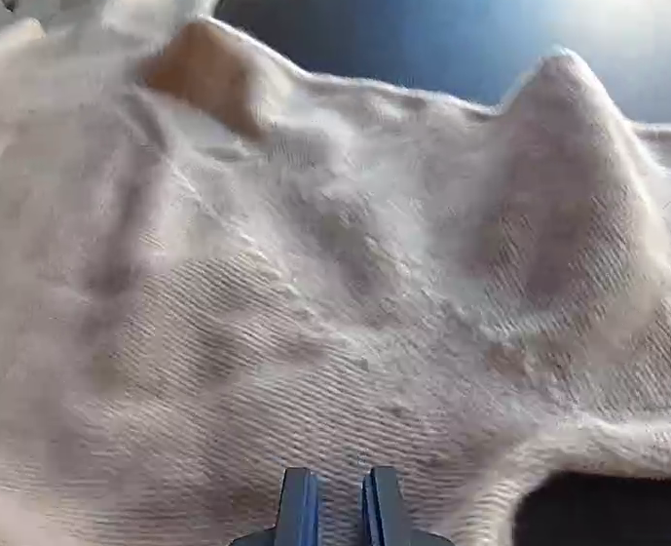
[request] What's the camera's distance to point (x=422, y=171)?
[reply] The depth is 21.6cm.
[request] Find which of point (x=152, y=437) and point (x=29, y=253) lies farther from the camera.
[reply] The farther one is point (x=29, y=253).
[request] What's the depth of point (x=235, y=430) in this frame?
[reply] The depth is 14.6cm.
